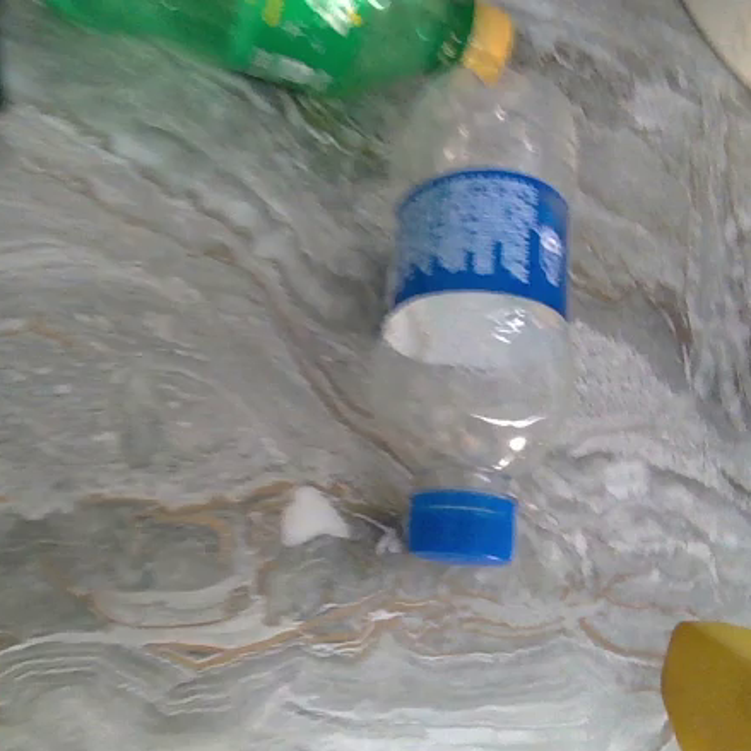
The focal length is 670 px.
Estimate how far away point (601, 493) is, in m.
0.252
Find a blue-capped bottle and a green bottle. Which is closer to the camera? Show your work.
Blue-capped bottle: at (471, 363), depth ≈ 18.2 cm
Green bottle: at (327, 47), depth ≈ 21.4 cm
Depths: 18.2 < 21.4
Answer: blue-capped bottle
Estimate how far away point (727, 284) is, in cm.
31.8
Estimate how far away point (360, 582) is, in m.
0.206
